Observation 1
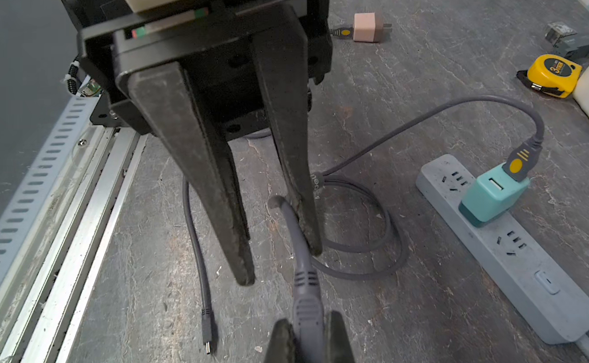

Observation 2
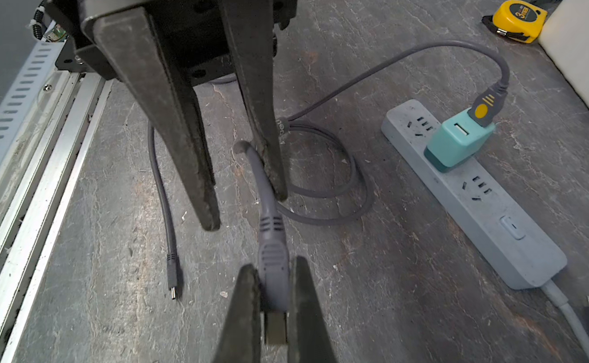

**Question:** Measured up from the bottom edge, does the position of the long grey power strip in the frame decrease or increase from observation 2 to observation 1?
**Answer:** decrease

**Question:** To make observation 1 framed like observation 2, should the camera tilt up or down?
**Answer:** down

